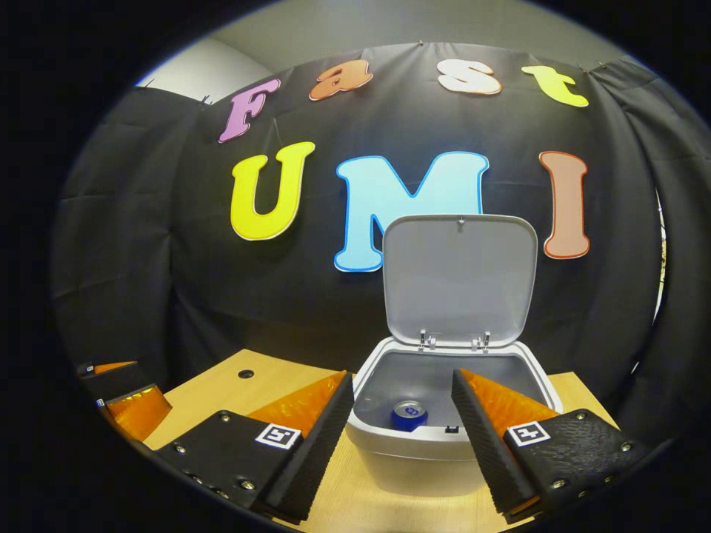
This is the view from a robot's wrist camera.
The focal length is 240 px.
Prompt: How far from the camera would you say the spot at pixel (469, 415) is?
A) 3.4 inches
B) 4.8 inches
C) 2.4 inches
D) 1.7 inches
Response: A

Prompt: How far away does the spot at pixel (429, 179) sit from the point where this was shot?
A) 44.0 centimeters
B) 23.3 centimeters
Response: A

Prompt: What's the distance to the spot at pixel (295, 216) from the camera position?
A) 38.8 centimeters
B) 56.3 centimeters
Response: B

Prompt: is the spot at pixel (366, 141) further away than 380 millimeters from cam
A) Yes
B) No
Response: A

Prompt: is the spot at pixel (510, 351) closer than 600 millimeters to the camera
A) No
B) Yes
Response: B

